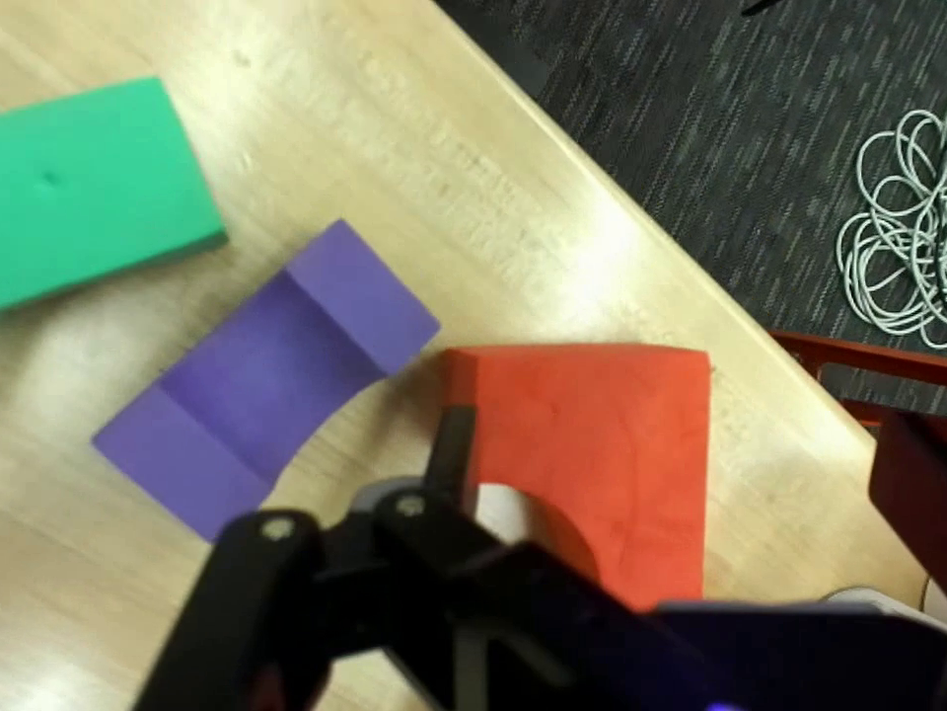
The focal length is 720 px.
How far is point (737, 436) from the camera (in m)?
0.267
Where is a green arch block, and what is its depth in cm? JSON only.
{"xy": [53, 197], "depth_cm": 15.5}
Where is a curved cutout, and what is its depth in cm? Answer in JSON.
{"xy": [597, 435], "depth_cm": 20.1}
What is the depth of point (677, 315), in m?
0.254
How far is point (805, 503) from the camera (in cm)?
28.1
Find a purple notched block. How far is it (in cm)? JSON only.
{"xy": [270, 366], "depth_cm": 17.7}
